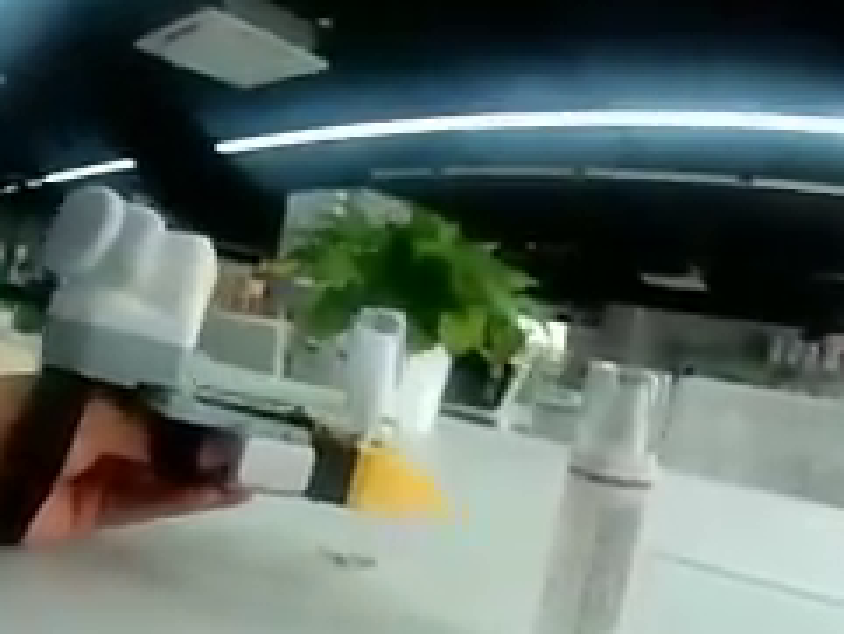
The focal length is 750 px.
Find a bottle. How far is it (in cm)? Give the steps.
Position in the image: (611, 474)
Opposite edges: (557, 517), (643, 535)
Apparent size = √((643 - 557)² + (535 - 517)²) = 88 px
Physical size ≈ 3.3 cm
Depth = focal length × physical size / apparent size = 750 × 3.3 / 88 = 28.1 cm
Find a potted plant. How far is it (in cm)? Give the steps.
Position in the image: (460, 306)
Opposite edges: (330, 218), (471, 359)
Apparent size = √((471 - 330)² + (359 - 218)²) = 199 px
Physical size ≈ 27.7 cm
Depth = focal length × physical size / apparent size = 750 × 27.7 / 199 = 104.4 cm
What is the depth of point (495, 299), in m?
1.005
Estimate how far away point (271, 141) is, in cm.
521.2
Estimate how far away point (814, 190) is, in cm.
508.0
